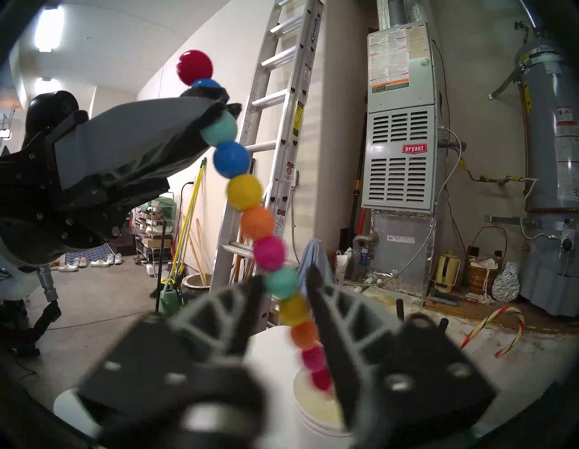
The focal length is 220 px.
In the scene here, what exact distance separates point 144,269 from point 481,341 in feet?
10.971

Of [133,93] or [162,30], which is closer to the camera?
[162,30]

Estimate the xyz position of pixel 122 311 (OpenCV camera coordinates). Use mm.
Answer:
(-1468, 822, 1758)

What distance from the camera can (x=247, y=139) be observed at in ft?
4.590

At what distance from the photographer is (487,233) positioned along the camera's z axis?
4.300ft

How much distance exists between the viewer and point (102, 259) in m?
2.695

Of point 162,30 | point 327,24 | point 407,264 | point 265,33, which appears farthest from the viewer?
point 162,30

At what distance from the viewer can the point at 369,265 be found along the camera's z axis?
4.392 feet

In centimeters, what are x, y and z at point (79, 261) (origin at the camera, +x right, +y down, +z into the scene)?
(-282.8, 57.3, 255.9)

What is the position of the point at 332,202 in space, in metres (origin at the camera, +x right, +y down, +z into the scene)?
(0.321, -0.121, 1.502)

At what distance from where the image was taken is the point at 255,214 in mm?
97

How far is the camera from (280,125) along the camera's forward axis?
3.641 ft

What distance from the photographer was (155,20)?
2.033 meters

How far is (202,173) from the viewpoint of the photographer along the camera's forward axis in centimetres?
218.2

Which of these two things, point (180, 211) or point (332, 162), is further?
point (180, 211)

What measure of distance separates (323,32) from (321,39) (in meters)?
0.054

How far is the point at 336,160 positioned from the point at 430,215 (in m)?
0.682

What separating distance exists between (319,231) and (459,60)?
1.727 meters

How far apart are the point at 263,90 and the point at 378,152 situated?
2.892 ft

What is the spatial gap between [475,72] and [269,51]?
1.545 m

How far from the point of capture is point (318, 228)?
55.43 inches

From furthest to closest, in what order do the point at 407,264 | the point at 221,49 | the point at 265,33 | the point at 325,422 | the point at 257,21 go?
the point at 221,49, the point at 257,21, the point at 265,33, the point at 407,264, the point at 325,422

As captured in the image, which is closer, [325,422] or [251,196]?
[251,196]
